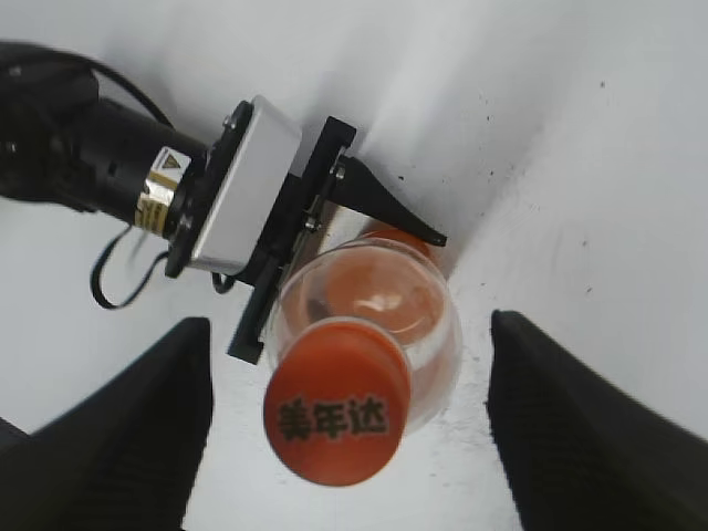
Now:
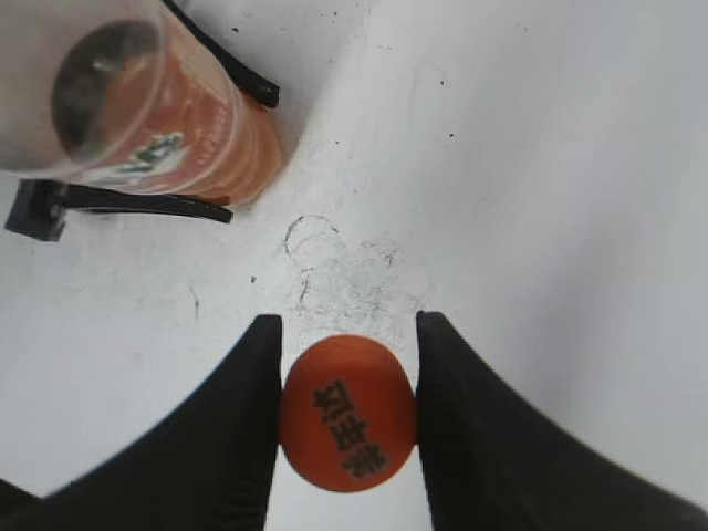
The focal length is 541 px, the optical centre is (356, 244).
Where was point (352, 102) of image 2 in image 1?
[499, 251]
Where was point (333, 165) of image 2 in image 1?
[477, 303]
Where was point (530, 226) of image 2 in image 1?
[651, 377]
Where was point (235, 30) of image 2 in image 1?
[400, 178]
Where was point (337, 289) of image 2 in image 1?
[471, 410]
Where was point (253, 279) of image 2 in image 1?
hidden
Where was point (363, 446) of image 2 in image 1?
moved
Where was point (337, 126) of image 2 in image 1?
[484, 270]
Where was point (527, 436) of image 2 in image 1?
on the gripper
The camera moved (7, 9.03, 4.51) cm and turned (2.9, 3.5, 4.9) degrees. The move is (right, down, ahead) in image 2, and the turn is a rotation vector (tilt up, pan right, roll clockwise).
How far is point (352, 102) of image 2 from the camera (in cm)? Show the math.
In image 1: (499, 251)
Lens distortion: small
Without the rotation = (499, 251) rotated by (-2.9, -3.5, -4.9) degrees = (466, 267)
Disparity in y = 267 - 102 = 165 px
Pixels from centre = 267 - 244 = 23 px
Depth = (focal length * move down - pixels from centre * move ahead) / disparity = (541 * 9.03 - 23 * 4.51) / 165 = (4885.23 - 103.73) / 165 = 4781.5 / 165 = 29.0 cm
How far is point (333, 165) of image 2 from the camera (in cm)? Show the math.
In image 1: (477, 303)
Lens distortion: small
Without the rotation = (477, 303) rotated by (-2.9, -3.5, -4.9) degrees = (449, 321)
Disparity in y = 321 - 165 = 156 px
Pixels from centre = 321 - 244 = 77 px
Depth = (focal length * move down - pixels from centre * move ahead) / disparity = (541 * 9.03 - 77 * 4.51) / 156 = (4885.23 - 347.27) / 156 = 4537.96 / 156 = 29.1 cm
